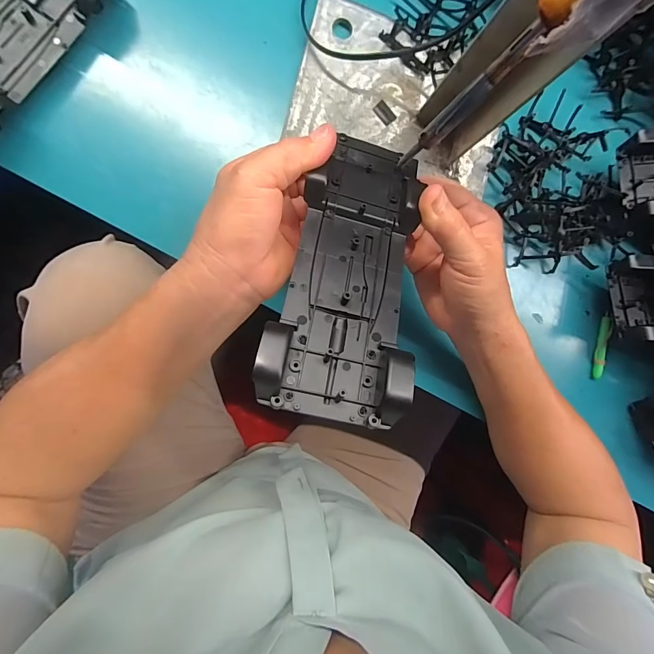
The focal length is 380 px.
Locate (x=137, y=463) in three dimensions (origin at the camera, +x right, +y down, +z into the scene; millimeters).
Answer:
(-175, 126, 350)

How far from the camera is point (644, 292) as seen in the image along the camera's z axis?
36.1 cm

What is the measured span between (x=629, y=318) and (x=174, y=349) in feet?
1.334

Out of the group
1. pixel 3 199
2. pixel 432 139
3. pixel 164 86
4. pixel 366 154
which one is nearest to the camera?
pixel 432 139

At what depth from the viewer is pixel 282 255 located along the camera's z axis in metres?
0.247

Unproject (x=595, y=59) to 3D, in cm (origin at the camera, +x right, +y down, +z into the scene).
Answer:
(27.1, -27.0, 38.2)

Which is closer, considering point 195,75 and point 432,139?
point 432,139

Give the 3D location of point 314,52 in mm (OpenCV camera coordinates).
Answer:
(-11, -243, 335)

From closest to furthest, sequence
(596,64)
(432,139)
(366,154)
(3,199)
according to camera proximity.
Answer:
(432,139)
(366,154)
(596,64)
(3,199)

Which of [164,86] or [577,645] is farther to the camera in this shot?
[164,86]

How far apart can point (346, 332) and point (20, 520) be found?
23.2cm

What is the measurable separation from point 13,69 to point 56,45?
3.6 centimetres

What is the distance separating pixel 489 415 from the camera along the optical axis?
13.64 inches

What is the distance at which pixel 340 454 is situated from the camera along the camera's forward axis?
1.748 feet

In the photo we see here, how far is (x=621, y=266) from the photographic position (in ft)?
1.176

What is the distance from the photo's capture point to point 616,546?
0.306 metres

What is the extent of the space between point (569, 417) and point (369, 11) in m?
0.396

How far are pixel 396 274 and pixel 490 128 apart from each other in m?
0.152

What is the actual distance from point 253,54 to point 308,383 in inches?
12.04

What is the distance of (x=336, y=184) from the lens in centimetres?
25.0

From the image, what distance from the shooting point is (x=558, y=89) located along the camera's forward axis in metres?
0.366

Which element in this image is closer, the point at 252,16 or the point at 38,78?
the point at 38,78

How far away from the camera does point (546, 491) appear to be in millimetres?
320
